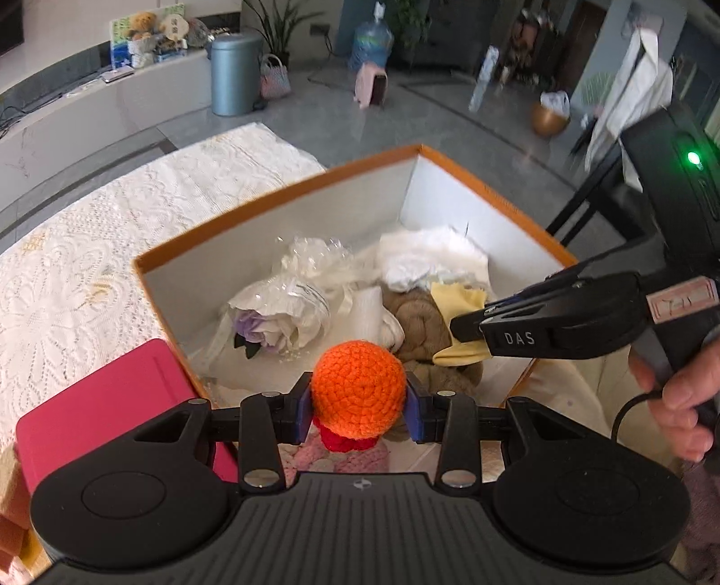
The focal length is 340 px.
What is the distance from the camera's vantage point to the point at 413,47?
1935 millimetres

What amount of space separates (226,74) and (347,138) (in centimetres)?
64.9

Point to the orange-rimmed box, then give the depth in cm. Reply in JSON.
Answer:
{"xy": [486, 192], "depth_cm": 29.6}

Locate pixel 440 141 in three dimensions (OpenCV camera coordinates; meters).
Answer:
(0.386, -0.787, 1.481)

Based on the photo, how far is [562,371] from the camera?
0.294m

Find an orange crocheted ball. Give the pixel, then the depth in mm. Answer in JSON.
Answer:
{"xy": [357, 396], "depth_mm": 116}

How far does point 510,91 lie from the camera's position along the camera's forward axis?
2660 millimetres

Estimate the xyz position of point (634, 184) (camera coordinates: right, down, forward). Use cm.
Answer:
(81.4, -35.1, 70.8)

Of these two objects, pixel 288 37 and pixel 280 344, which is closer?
pixel 280 344

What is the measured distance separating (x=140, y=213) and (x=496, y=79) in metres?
3.742

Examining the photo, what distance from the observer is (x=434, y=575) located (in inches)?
1.48

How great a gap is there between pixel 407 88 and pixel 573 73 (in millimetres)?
3670

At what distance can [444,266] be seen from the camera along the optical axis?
0.961ft

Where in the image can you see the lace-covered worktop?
(85, 251)

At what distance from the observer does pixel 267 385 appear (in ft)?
0.733

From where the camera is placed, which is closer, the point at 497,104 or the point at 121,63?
the point at 121,63

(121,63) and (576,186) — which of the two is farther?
(576,186)

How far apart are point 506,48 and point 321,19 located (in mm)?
2767

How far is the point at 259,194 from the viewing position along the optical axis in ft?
1.276

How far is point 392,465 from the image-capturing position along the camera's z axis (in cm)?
21.8
